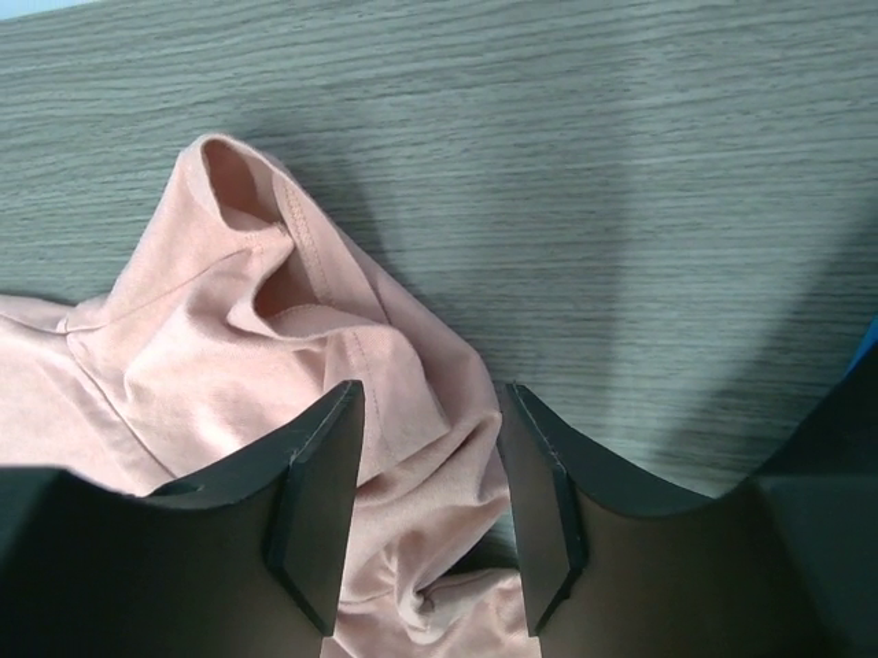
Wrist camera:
In the pointing direction, the distance still to close between the jaws and the fabric at (x=244, y=305) is 4 centimeters.
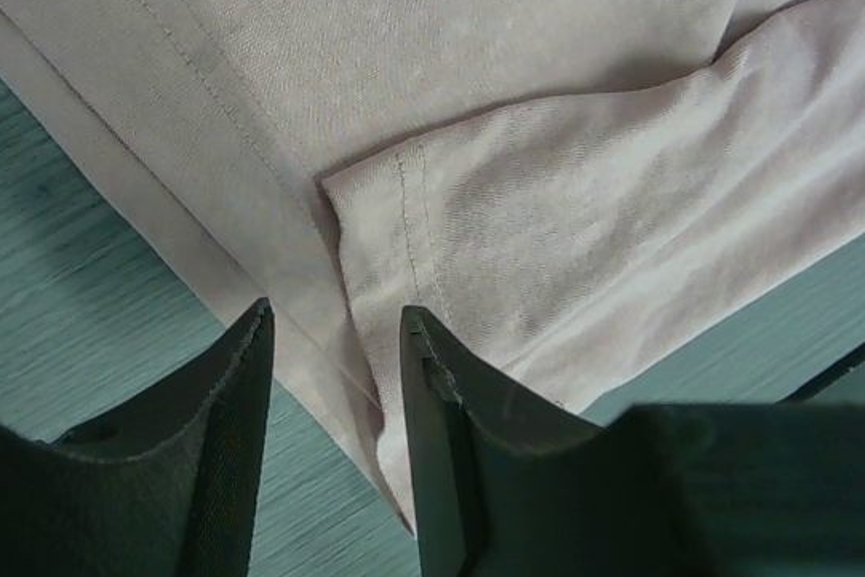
In the pointing direction, the distance still to close between the jaws and the white cloth at (x=370, y=82) is 4 centimeters.
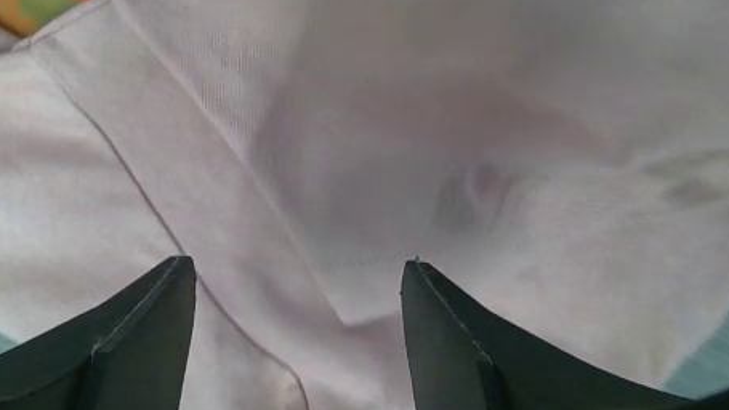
In the pointing direction, the distance still to close between the jaws and the white garment at (x=494, y=47) is 4 centimeters.
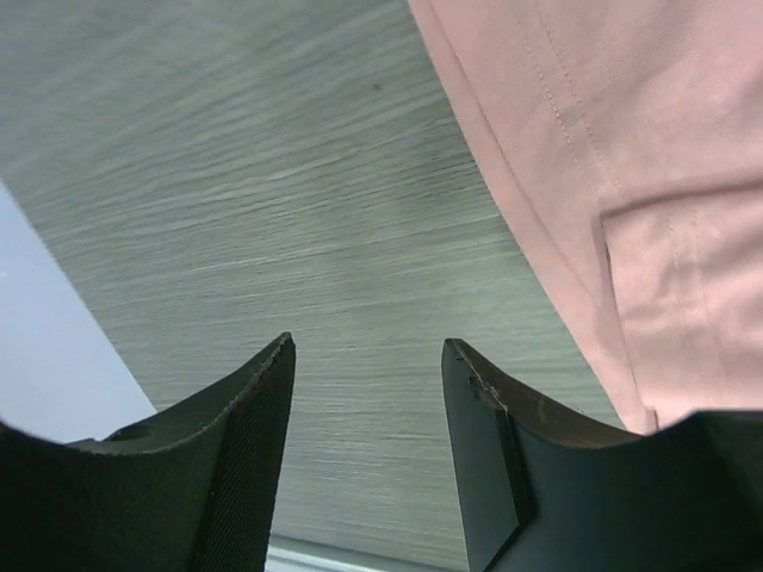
In the pointing direction, the distance still to close between the jaws and the fabric at (x=610, y=116) is 4 centimeters.
